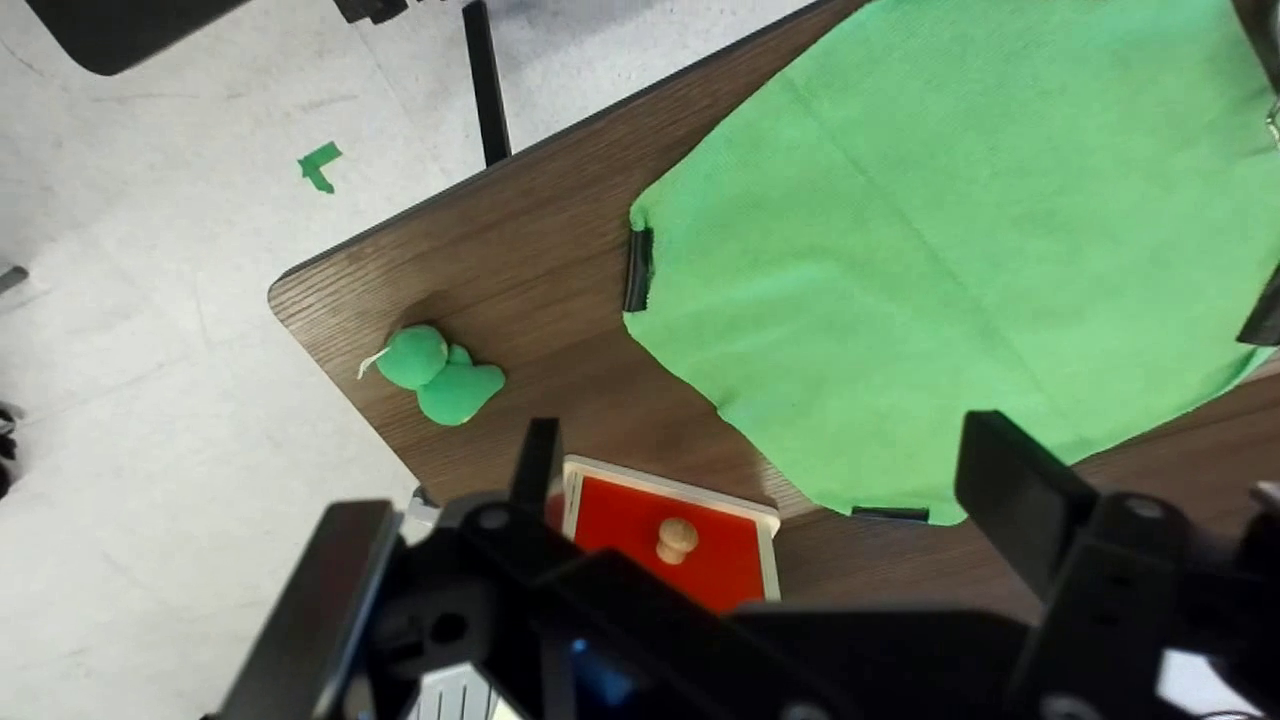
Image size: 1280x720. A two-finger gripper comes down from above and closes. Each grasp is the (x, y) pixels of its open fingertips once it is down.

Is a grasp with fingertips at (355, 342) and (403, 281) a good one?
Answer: No

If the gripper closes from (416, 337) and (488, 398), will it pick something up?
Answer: No

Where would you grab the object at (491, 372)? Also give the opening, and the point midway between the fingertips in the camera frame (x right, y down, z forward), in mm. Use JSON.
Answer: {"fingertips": [[384, 307], [496, 410]], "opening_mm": 88, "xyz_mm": [-115, -1, 424]}

